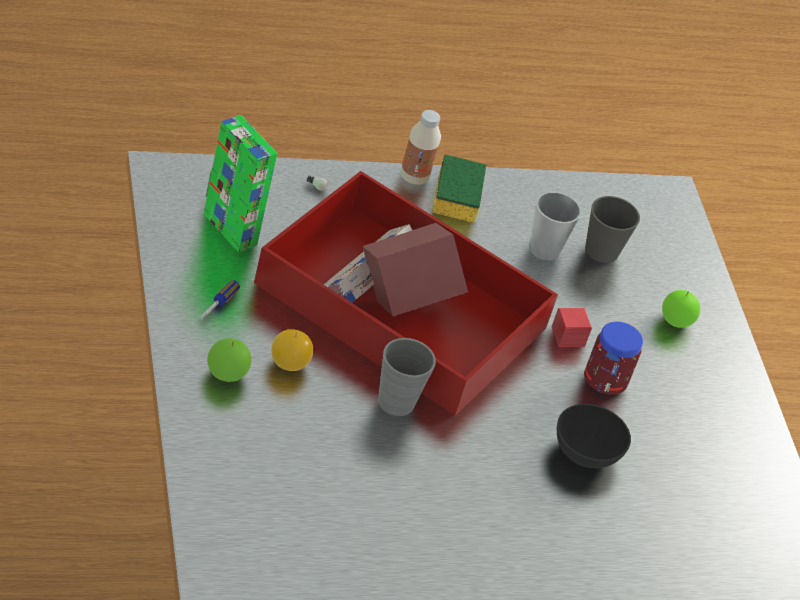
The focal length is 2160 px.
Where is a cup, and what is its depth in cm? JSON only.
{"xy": [404, 375], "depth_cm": 309.1}
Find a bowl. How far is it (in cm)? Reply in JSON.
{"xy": [592, 435], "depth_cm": 321.1}
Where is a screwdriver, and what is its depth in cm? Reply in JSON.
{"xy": [223, 296], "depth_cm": 324.3}
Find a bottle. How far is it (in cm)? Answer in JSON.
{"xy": [421, 149], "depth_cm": 349.6}
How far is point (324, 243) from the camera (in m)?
3.40
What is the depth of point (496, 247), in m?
3.48
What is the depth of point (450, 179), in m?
3.52
